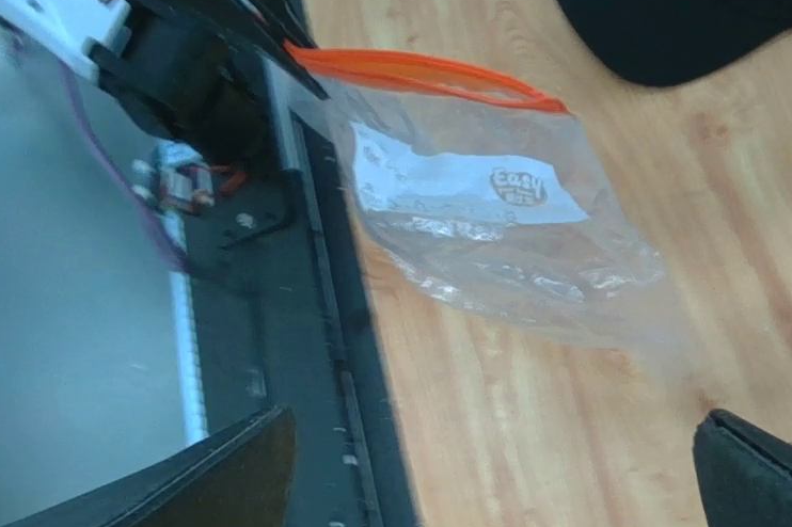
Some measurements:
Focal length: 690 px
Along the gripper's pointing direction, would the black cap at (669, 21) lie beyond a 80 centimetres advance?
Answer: no
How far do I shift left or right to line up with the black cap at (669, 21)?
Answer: right 12.4 centimetres
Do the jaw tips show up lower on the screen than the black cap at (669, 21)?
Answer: yes
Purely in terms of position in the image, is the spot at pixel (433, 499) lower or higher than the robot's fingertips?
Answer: lower
